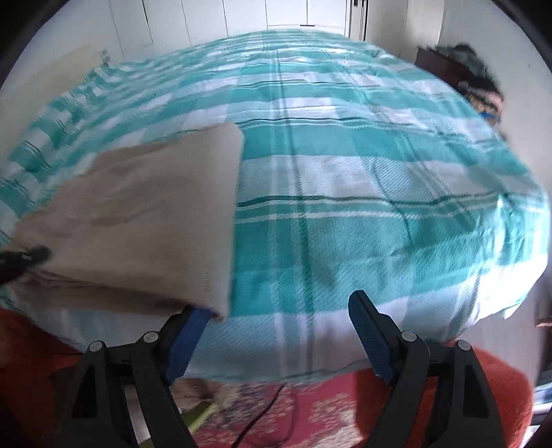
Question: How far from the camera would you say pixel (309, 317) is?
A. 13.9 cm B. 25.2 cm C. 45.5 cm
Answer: A

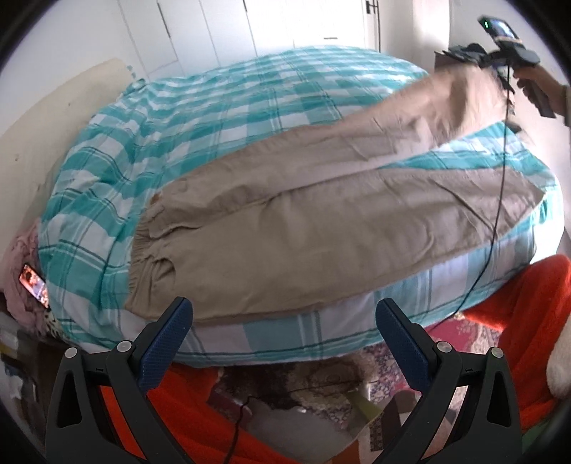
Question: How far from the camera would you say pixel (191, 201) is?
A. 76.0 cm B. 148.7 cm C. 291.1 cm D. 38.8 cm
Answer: D

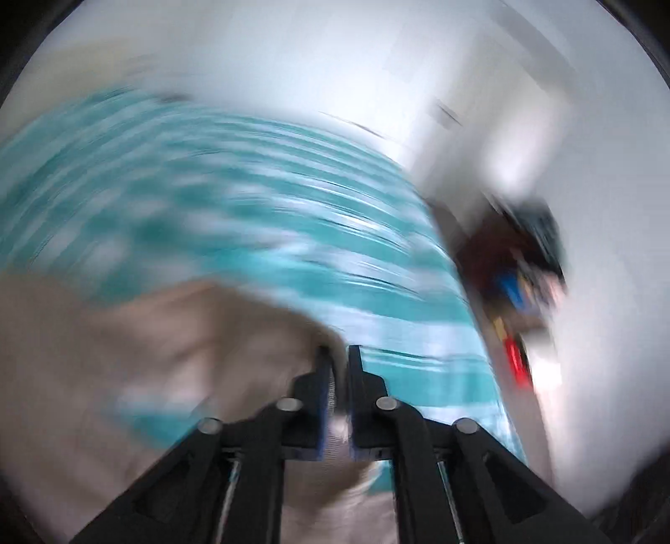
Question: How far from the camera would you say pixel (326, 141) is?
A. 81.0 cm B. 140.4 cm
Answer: A

